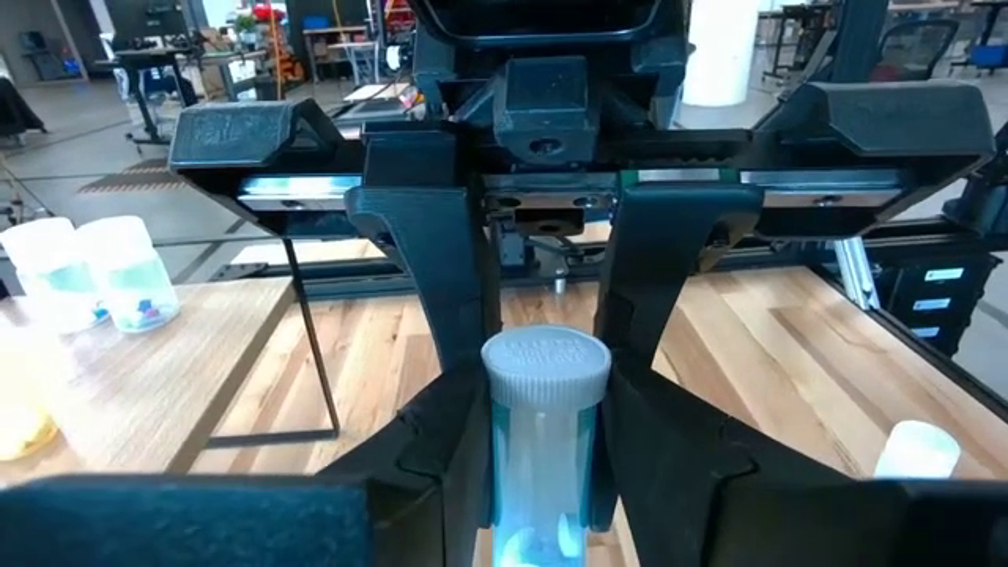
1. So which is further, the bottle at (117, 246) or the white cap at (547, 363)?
The bottle
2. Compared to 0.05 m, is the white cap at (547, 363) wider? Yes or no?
No
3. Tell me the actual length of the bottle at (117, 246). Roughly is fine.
Approximately 0.07 m
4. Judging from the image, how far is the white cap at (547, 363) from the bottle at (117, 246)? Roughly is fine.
Approximately 0.30 m
